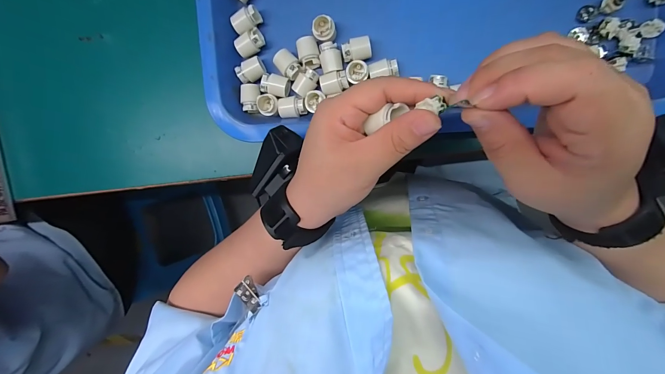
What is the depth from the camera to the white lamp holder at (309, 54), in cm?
30.1
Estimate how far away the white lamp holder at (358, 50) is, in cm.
28.8
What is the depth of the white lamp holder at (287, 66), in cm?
30.4
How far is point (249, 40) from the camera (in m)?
0.30
